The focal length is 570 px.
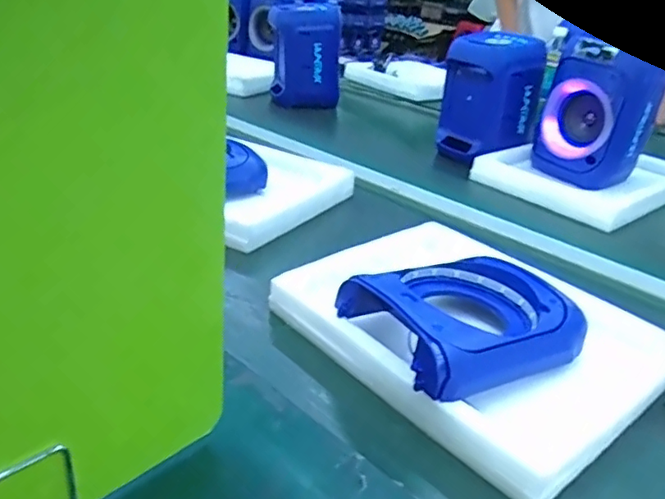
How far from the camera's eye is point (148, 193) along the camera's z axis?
33.1cm

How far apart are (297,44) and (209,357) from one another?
102.6 centimetres

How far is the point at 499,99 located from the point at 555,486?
0.762 m

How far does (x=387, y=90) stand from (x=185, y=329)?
121.4 cm

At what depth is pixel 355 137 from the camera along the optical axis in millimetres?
1348

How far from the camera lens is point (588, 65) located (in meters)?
0.936

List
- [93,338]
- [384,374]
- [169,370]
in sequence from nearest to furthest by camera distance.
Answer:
[93,338]
[169,370]
[384,374]

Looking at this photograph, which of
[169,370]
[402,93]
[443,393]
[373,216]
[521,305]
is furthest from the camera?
[402,93]

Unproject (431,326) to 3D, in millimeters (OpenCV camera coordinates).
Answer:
(88, 68, 505)

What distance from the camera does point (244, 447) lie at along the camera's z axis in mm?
467

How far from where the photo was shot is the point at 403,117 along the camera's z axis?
1376mm

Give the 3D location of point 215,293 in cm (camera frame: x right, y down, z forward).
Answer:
(-8.5, 3.2, 41.7)

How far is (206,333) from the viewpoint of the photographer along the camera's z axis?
42.4cm

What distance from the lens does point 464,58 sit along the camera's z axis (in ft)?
3.430

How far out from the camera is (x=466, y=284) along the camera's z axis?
63.0cm

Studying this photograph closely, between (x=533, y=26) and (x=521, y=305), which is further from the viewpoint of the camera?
(x=533, y=26)

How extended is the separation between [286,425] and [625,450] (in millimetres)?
308

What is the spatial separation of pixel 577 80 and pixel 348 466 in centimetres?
78.5

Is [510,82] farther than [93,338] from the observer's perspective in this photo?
Yes

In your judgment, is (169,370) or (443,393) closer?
(169,370)

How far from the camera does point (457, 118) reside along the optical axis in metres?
1.118

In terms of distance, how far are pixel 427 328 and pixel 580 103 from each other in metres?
0.688

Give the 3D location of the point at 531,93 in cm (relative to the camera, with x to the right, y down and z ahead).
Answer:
(36.9, -28.8, 106.2)
